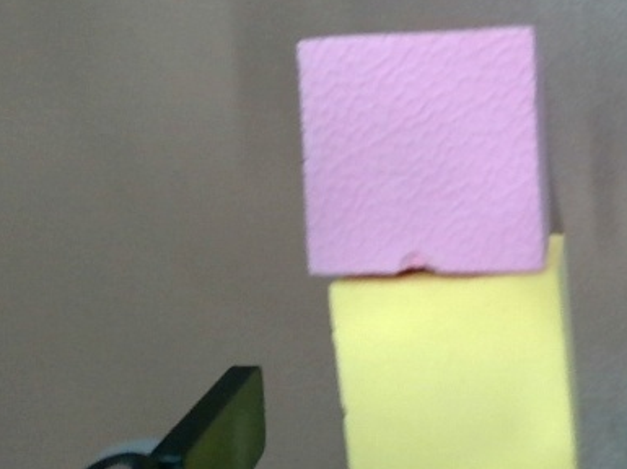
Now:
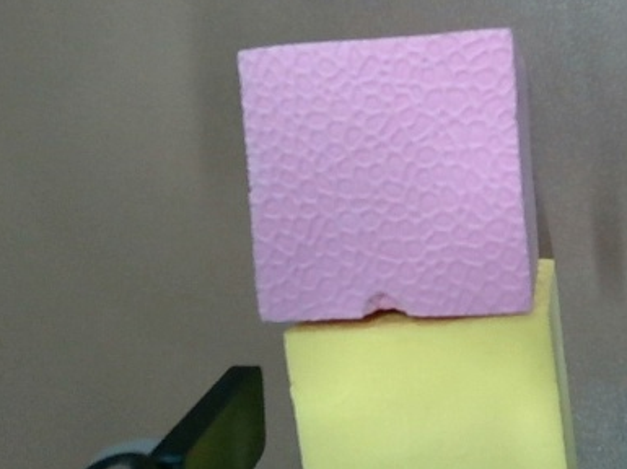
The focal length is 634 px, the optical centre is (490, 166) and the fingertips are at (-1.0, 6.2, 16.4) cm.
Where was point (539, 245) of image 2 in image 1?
[551, 217]
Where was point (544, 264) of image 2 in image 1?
[556, 238]
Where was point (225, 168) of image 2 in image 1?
[273, 147]
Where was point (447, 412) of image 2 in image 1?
[468, 357]
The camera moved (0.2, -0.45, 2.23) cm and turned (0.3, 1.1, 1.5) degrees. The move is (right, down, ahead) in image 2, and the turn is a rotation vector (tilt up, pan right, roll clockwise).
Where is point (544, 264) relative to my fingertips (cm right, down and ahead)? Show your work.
Same point in image 1: (556, 238)
Lens distortion: small
Corrected for the turn = (556, 238) rotated by (-0.3, -1.1, -1.5) degrees = (546, 240)
Disparity in y = 240 - 264 = -24 px
Pixels from centre = 240 - 166 = 74 px
Depth = (focal length · move down - pixels from centre · move ahead) / disparity = (634 · (-0.45) - 74 · 2.23) / (-24) = (-285.3 - 165.02) / (-24) = -450.32 / (-24) = 18.8 cm
Right of the camera = (x - centre x) · depth / focal length = (544 - 490) · 18.8 / 634 = 1.6 cm
Down from the camera = (y - centre y) · depth / focal length = (264 - 166) · 18.8 / 634 = 2.9 cm
Offset = (right, down, depth) - fingertips = (1.6, 2.9, 18.8) - (-1.0, 6.2, 16.4) = (2.6, -3.3, 2.4) cm
Would closing now pinch that exact spot? no
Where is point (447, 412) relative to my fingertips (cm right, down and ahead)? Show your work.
Same point in image 1: (468, 357)
Lens distortion: small
Corrected for the turn = (468, 357) rotated by (-0.3, -1.1, -1.5) degrees = (461, 361)
Disparity in y = 361 - 412 = -51 px
Pixels from centre = 361 - 166 = 195 px
Depth = (focal length · move down - pixels from centre · move ahead) / disparity = (634 · (-0.45) - 195 · 2.23) / (-51) = (-285.3 - 434.85) / (-51) = -720.15 / (-51) = 14.1 cm
Right of the camera = (x - centre x) · depth / focal length = (447 - 490) · 14.1 / 634 = -1.0 cm
Down from the camera = (y - centre y) · depth / focal length = (412 - 166) · 14.1 / 634 = 5.5 cm
Offset = (right, down, depth) - fingertips = (-1.0, 5.5, 14.1) - (-1.0, 6.2, 16.4) = (0.0, -0.7, -2.3) cm
Would closing now pinch that exact spot? yes
